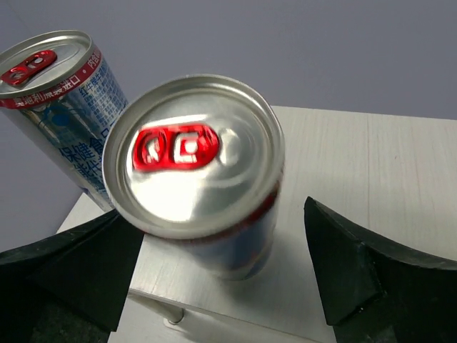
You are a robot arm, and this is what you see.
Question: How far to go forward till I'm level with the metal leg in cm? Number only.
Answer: 1.6

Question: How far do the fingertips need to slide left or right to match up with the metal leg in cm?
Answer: 8.6 to the left

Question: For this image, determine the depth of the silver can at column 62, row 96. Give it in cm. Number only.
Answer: 11.7

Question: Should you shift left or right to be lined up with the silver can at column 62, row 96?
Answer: left

